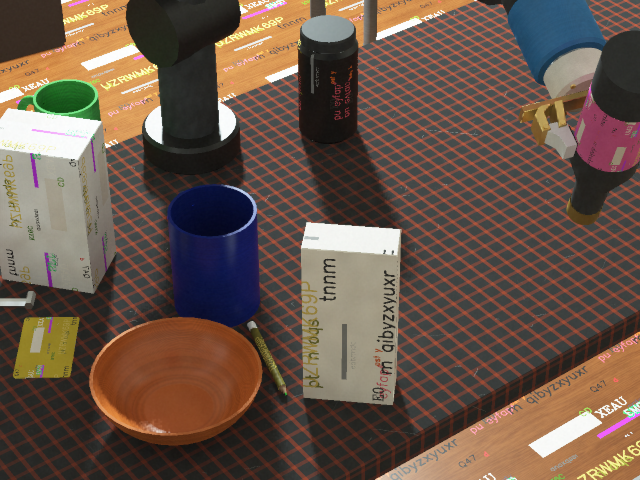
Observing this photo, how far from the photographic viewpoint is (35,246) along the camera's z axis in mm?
1574

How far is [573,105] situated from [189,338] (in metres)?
0.42

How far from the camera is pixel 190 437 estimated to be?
4.534 feet

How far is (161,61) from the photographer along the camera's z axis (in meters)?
1.67

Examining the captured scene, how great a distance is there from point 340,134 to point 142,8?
0.27 meters

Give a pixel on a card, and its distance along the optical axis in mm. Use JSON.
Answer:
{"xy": [46, 347], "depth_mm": 1531}

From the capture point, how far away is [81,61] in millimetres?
3290

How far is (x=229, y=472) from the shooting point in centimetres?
140.3

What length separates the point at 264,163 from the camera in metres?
1.77

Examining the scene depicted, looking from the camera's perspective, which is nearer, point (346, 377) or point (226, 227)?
point (346, 377)

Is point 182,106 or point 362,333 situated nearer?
point 362,333

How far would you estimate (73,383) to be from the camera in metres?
1.49

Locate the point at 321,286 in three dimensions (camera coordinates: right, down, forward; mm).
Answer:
(1, 40, 1390)

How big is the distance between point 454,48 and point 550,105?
24.60 inches

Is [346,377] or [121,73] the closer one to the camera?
[346,377]

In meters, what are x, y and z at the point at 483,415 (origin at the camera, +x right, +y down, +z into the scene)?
(0.153, 0.164, 1.490)

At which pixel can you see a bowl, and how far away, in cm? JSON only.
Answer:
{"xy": [176, 380], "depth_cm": 148.9}

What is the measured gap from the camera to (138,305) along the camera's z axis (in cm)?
158.1

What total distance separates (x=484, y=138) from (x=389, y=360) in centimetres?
45.1
